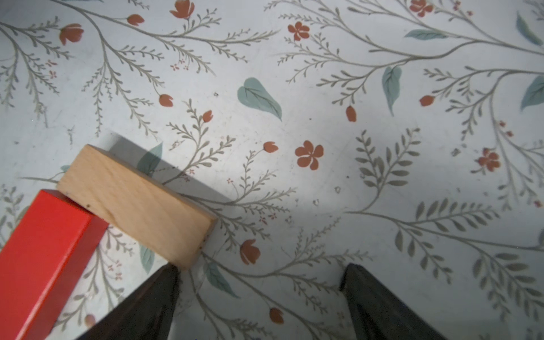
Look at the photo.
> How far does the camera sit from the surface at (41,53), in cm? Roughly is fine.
around 12 cm
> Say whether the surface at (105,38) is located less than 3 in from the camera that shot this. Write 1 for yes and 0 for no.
0
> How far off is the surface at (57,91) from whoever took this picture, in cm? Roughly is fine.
around 12 cm
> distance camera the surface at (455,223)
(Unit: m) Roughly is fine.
around 0.11 m
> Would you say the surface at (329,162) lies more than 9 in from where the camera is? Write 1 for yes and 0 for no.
0
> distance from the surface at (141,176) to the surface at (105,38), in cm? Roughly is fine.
around 10 cm
